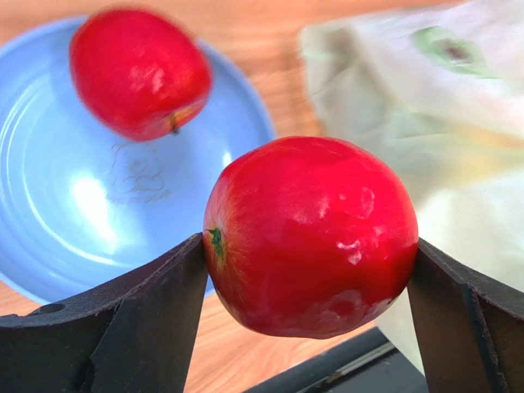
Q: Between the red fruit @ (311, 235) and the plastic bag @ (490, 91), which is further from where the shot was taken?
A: plastic bag
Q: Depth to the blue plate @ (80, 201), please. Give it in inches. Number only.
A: 9.5
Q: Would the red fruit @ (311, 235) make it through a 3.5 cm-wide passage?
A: no
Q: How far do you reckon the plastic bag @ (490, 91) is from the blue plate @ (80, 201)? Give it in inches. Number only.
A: 10.7
